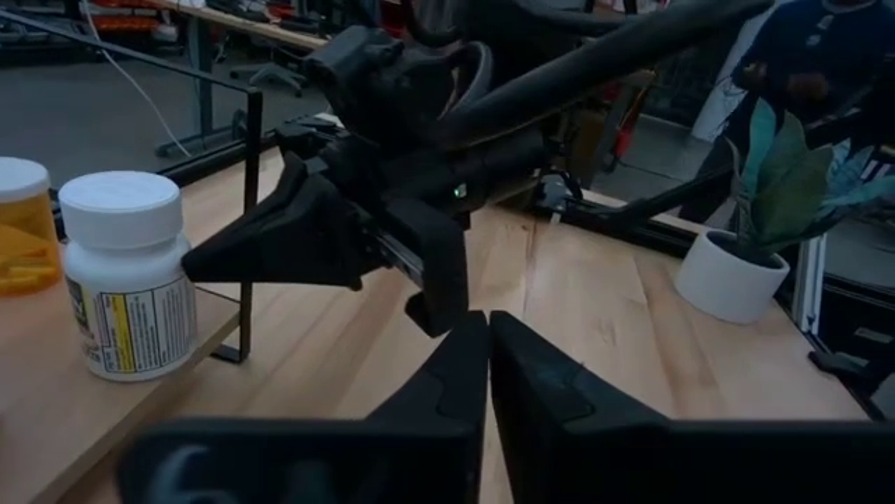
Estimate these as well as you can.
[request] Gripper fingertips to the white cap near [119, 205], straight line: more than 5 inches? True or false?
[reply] true
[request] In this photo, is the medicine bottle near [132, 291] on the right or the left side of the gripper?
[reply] left
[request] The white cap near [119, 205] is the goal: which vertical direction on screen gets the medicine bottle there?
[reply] up
